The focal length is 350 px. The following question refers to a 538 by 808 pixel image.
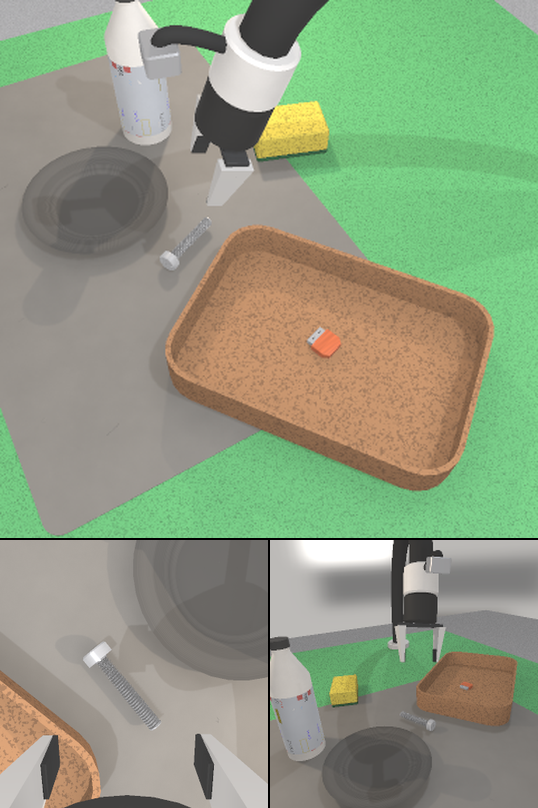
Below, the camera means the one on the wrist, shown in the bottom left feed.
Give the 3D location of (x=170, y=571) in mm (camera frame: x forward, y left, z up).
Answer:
(291, -30, 84)

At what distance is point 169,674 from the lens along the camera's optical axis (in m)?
0.297

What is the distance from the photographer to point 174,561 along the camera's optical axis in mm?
293

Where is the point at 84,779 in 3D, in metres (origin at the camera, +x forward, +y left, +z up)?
(0.282, 0.040, -0.086)

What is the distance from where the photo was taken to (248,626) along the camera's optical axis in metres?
0.304

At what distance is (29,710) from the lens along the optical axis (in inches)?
9.26

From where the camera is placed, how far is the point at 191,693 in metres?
0.300

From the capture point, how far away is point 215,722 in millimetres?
303

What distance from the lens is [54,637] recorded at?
0.925 feet

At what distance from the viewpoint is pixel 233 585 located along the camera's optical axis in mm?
302

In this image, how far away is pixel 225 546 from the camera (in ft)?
0.989
